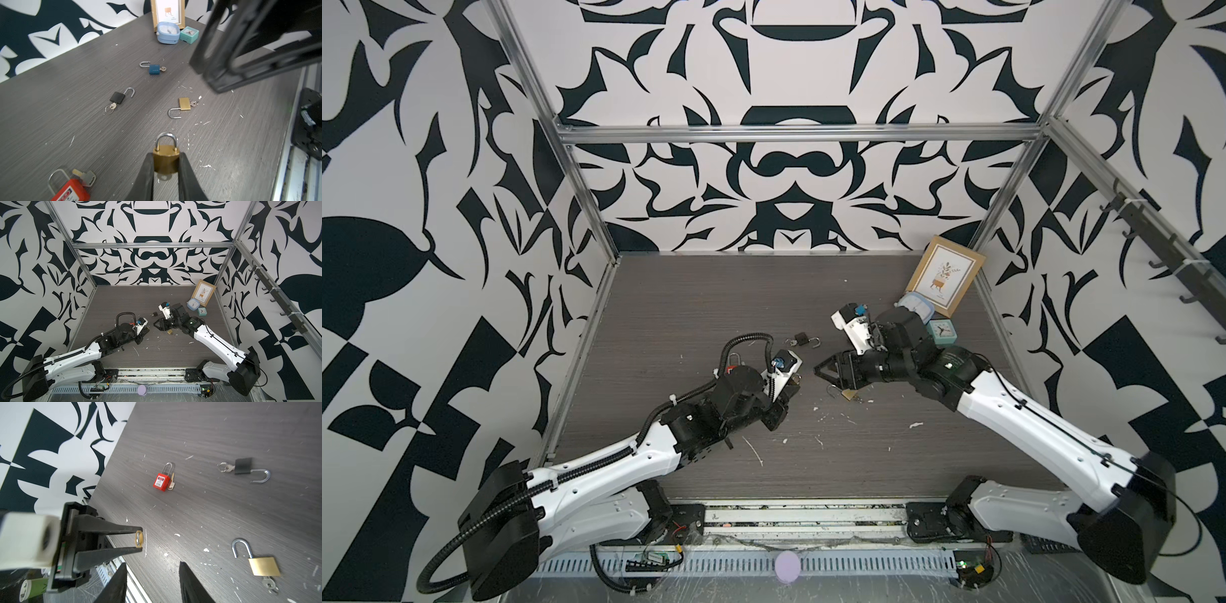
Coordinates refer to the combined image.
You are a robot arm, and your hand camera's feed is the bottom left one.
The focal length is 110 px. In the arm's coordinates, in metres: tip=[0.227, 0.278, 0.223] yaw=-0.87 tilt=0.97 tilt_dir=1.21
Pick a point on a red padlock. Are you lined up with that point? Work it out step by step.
Red padlock: pixel (161, 481)
Where the gripper would land if it went straight down: (206, 553)
Offset right in the image ~ -0.096 m
Offset up in the image ~ 0.191 m
Image right, in the arm's axes = (cos(yaw), sin(yaw)) = (cos(-0.87), sin(-0.87)) = (0.645, -0.764)
Image up, in the arm's axes = (-sin(yaw), cos(yaw)) = (0.764, 0.645)
Move = offset right * image right + offset up * image up = -0.096 * (0.645, -0.764) + 0.191 * (0.764, 0.645) = (0.084, 0.197) m
Target = tip + move = (0.227, 0.278) + (0.084, 0.197) = (0.311, 0.475) m
Length of the move = sqrt(0.084**2 + 0.197**2) = 0.214 m
Lined up (within 0.02 m)? 0.214 >= 0.02, so no
